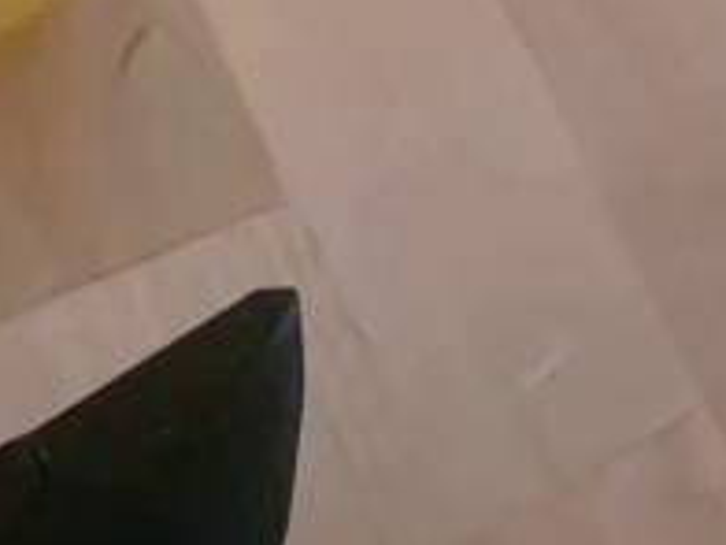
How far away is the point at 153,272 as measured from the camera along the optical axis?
153mm

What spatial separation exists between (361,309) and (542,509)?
3.6 cm

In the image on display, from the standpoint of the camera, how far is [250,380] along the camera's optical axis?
8.9cm

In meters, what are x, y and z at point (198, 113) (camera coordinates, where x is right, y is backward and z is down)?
(-0.022, -0.160, -0.021)

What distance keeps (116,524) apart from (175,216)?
8.9cm

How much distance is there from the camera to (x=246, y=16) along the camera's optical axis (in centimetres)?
16.5

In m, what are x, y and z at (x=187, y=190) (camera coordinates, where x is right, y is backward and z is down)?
(-0.022, -0.157, -0.011)

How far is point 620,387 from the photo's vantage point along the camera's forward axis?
6.69 inches

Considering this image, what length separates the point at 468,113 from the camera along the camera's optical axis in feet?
0.57

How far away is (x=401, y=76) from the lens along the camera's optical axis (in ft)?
0.56

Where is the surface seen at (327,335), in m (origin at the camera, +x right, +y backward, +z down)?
(-0.004, -0.158, 0.008)

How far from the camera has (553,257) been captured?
6.75 inches

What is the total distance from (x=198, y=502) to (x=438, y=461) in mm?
81

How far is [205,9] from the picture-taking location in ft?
0.54

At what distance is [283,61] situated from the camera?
165 mm

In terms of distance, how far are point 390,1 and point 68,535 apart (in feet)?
0.40
